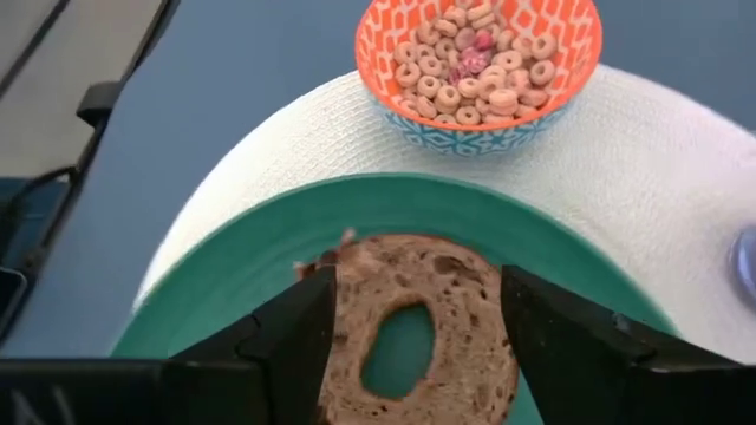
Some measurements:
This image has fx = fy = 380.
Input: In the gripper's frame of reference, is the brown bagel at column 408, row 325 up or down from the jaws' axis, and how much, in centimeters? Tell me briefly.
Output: The gripper should go 5.4 cm down.
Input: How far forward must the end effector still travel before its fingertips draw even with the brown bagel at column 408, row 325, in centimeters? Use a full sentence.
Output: Measured along the approach axis, the fingertips are short of the brown bagel at column 408, row 325 by 5.1 cm.
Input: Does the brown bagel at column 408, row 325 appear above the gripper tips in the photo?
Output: No.
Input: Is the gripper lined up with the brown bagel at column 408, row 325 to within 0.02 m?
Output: no
